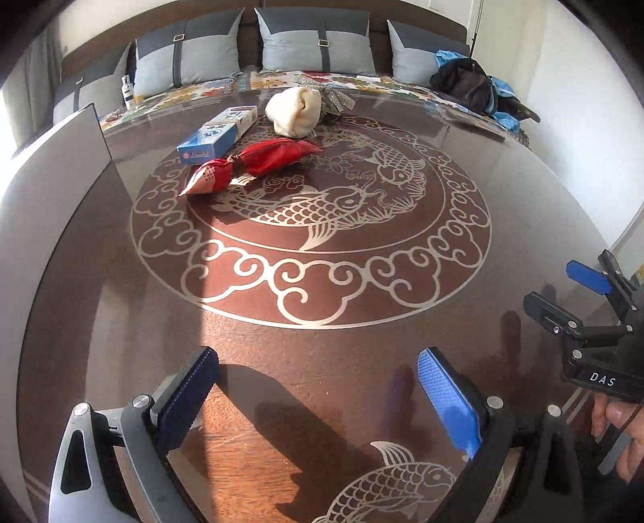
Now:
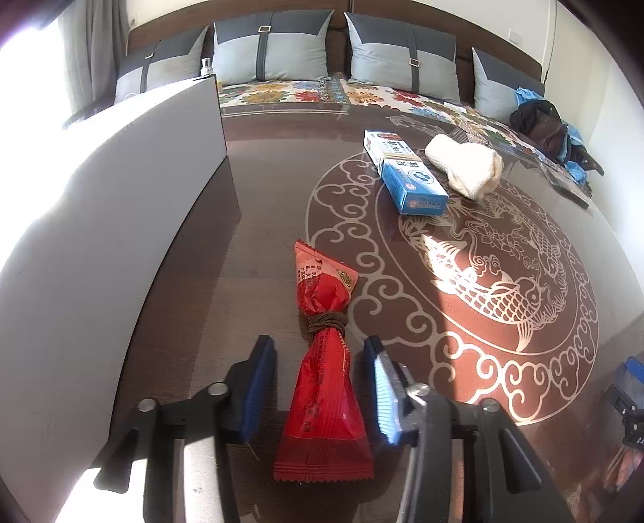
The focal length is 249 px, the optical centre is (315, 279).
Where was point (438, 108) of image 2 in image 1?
[346, 81]
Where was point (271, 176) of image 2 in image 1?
[131, 167]
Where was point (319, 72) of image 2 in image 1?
[232, 69]
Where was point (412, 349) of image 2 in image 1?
[173, 256]
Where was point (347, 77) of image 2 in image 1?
[259, 69]
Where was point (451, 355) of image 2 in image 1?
[208, 257]
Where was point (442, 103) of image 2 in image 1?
[354, 77]
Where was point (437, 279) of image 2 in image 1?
[217, 203]
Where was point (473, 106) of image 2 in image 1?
[391, 75]
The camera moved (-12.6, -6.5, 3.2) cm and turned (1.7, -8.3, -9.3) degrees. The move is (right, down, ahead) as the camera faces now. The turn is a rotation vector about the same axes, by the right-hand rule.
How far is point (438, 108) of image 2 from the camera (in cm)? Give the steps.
Same point in image 1: (346, 81)
Lens distortion: too large to triangulate
Depth by eye ≈ 72.2 cm
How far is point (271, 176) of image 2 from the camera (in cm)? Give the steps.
Same point in image 1: (131, 167)
Lens distortion: too large to triangulate
Depth by eye ≈ 22.3 cm
